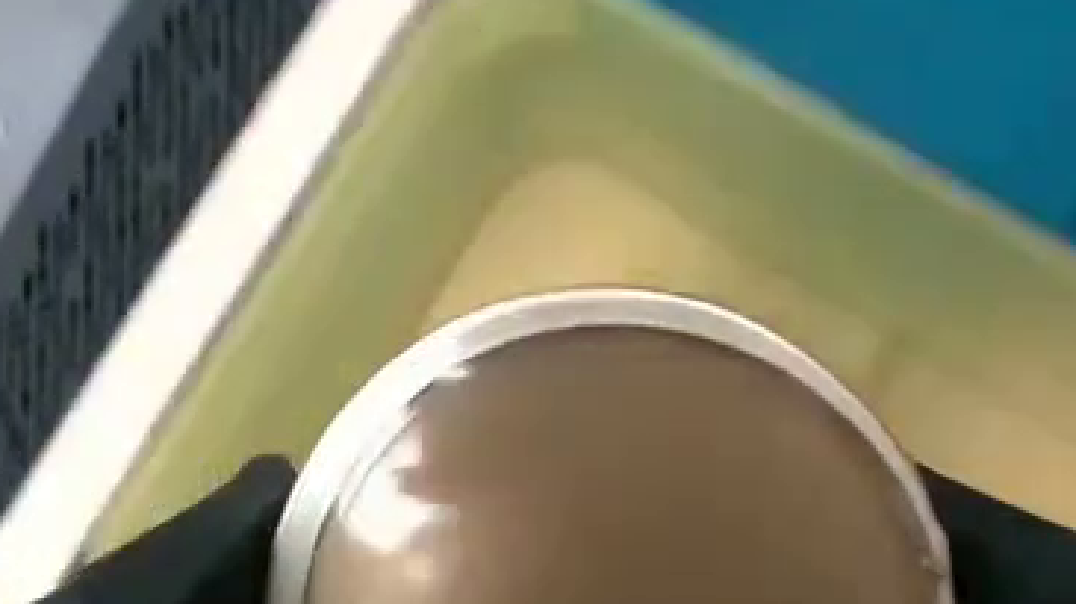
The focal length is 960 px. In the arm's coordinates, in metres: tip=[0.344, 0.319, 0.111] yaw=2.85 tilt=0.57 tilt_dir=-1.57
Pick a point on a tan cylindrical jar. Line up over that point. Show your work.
Tan cylindrical jar: at (614, 593)
Where the gripper would land: (577, 503)
Gap right in the picture: about 0.005 m
Gap up in the picture: about -0.008 m
Picture right, in the arm's axes = (cos(yaw), sin(yaw)) = (cos(2.85), sin(2.85)) = (-0.958, 0.287)
Picture up, in the arm's axes = (-sin(yaw), cos(yaw)) = (-0.287, -0.958)
Move = gap right * picture right + gap up * picture up = 0.005 * (-0.958, 0.287) + (-0.008) * (-0.287, -0.958) = (-0.002, 0.009) m
New position = tip + move = (0.344, 0.319) + (-0.002, 0.009) = (0.342, 0.328) m
Distance to move = sqrt((-0.002)^2 + 0.009^2) = 0.009 m
Lined up before moving (within 0.02 m)? 0.009 < 0.02, so yes
